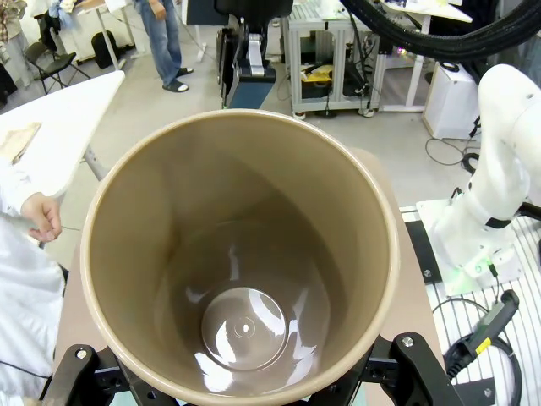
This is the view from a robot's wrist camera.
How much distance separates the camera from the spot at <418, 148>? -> Estimated at 184.1 cm.
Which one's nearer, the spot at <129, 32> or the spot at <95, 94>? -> the spot at <95, 94>
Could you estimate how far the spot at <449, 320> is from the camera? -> Close to 51.1 cm.
